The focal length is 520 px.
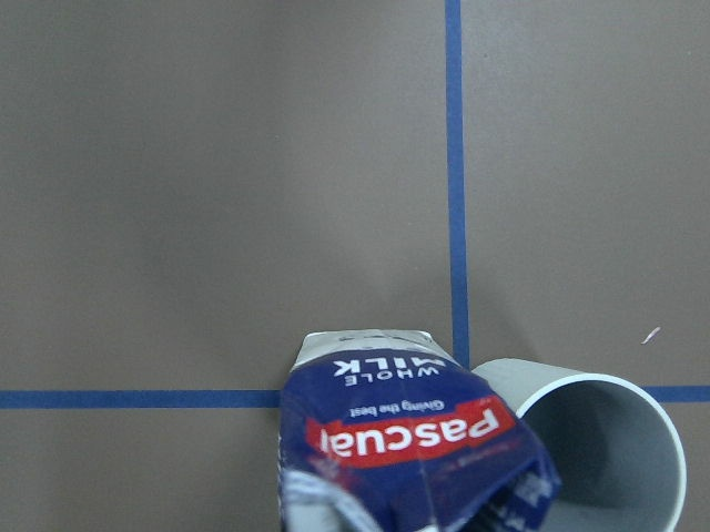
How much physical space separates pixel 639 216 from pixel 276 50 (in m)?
0.249

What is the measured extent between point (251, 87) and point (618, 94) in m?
0.232

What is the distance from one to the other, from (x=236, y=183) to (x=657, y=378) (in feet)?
0.933

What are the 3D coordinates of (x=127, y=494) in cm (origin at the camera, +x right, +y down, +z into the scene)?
(-12.8, 12.7, 28.9)

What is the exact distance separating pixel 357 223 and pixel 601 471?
18.7 centimetres

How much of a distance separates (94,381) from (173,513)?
0.087 metres

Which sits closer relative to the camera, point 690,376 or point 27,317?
point 27,317

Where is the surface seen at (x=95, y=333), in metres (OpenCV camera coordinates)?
(-0.148, 0.037, 0.294)

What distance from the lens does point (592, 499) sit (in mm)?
260

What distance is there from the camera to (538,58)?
32.8 centimetres

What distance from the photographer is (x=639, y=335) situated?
12.63 inches

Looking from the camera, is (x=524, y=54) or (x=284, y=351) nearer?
(x=284, y=351)

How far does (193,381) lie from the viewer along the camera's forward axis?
29.6 centimetres

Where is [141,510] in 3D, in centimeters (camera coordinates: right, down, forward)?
(-12.0, 13.6, 28.9)

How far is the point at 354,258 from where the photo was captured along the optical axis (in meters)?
0.310

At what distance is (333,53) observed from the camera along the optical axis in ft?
1.040

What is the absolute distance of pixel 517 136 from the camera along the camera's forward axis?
12.72 inches

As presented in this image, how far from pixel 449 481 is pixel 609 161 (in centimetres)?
26.4

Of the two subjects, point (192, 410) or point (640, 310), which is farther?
point (640, 310)

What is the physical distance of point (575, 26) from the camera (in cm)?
33.1

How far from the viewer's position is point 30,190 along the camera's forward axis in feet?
0.975
